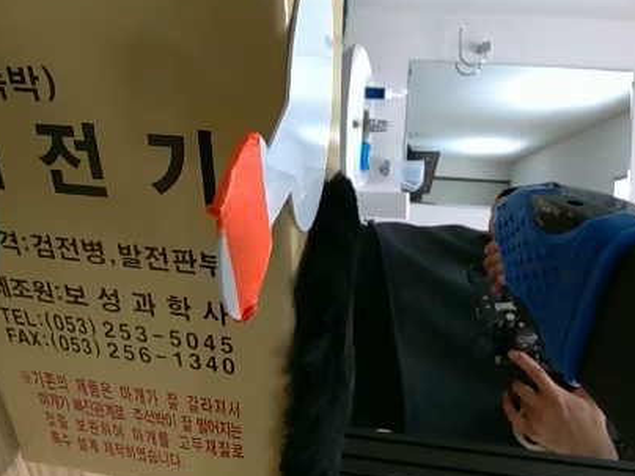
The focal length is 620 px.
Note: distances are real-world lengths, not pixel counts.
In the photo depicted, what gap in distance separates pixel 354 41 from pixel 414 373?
2.133 meters

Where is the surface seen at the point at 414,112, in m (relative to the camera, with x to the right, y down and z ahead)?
(0.459, -0.602, 2.913)

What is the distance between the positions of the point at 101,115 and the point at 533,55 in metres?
2.785

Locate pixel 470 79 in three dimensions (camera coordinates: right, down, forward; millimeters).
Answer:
(692, -720, 2753)

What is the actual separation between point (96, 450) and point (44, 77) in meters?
0.137

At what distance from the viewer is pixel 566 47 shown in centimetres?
259.9

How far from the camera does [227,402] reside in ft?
0.622

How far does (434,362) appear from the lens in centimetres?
95.7

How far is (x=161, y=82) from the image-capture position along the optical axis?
5.14 inches

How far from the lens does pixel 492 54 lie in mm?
2664

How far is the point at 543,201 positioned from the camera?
0.099 meters

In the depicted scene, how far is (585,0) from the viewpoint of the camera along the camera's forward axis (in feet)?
7.935

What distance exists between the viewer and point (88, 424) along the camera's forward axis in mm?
209

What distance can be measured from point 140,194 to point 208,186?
18mm

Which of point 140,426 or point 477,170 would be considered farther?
point 477,170

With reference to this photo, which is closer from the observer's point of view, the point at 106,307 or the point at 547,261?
the point at 547,261

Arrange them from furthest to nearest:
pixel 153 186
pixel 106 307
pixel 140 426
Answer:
pixel 140 426
pixel 106 307
pixel 153 186
